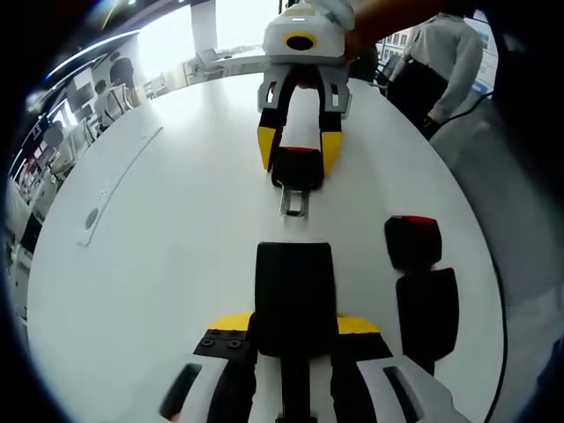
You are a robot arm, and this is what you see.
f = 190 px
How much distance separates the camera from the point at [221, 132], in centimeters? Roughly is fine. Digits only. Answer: 26
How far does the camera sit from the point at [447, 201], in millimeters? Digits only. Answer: 190
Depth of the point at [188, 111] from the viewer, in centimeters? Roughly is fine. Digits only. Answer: 34
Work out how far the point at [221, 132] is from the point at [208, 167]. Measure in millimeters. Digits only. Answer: 91
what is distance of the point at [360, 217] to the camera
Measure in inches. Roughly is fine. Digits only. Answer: 7
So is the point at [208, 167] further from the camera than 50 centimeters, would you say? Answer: No
